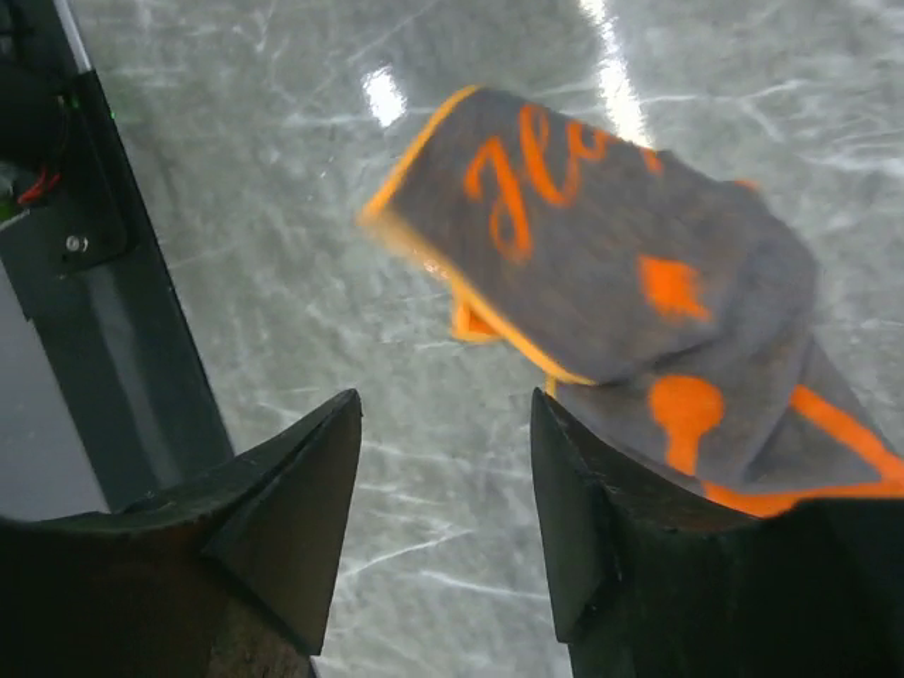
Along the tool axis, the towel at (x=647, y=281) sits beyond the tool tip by 11.9 cm.
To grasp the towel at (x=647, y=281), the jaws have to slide right.
